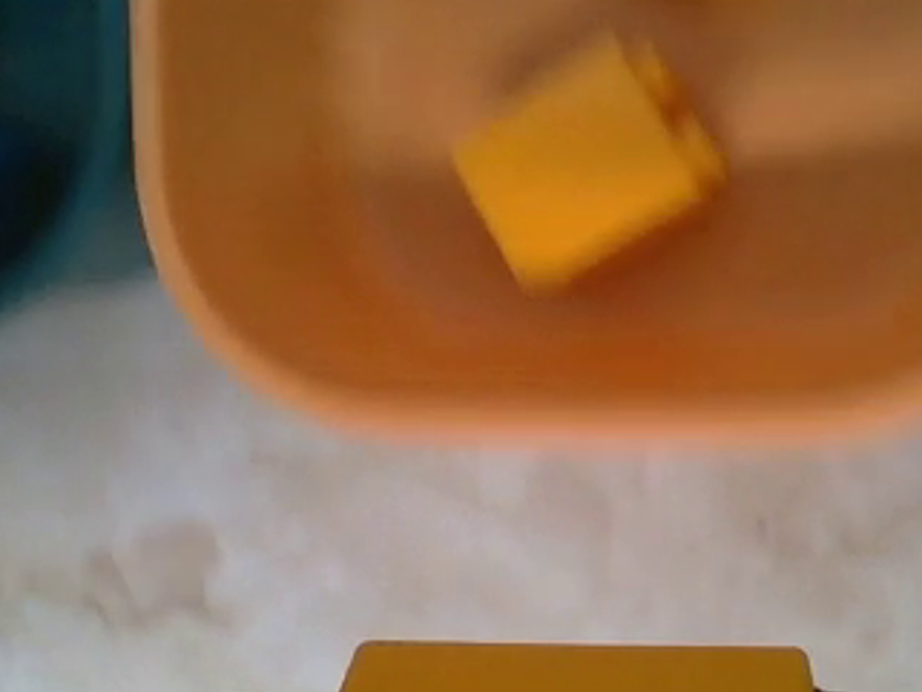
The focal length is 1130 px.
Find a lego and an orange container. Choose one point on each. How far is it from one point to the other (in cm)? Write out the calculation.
Lego: pixel (598, 159), depth ≈ 21.1 cm
Orange container: pixel (917, 101), depth ≈ 22.5 cm
Offset in the image plane ≈ 6.6 cm
Depth offset = 22.5 − 21.1 = 1.4 cm
Straight-line distance = √(offset in the image plane² + depth offset²) = √(6.6² + 1.4²) = 6.7 cm
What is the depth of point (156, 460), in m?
0.279
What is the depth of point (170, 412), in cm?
27.7
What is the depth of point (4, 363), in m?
0.291
